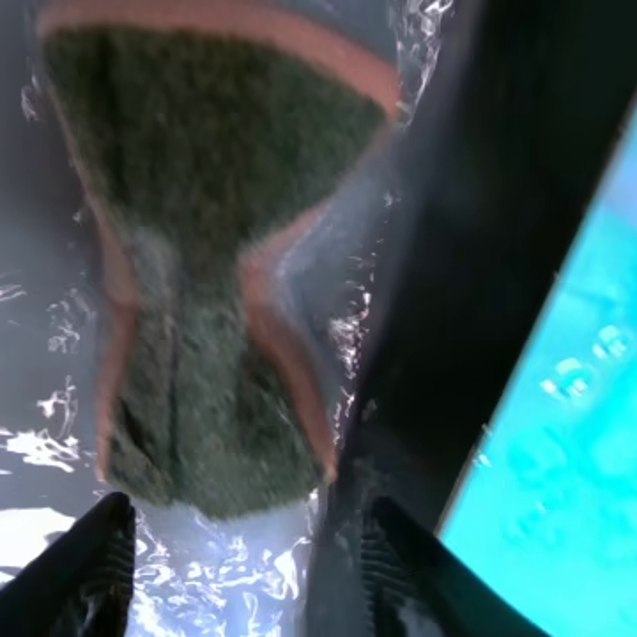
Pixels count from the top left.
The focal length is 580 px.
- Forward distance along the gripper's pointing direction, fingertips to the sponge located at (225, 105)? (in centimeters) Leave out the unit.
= 3.7
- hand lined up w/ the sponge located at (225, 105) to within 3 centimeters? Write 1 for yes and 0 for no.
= 0
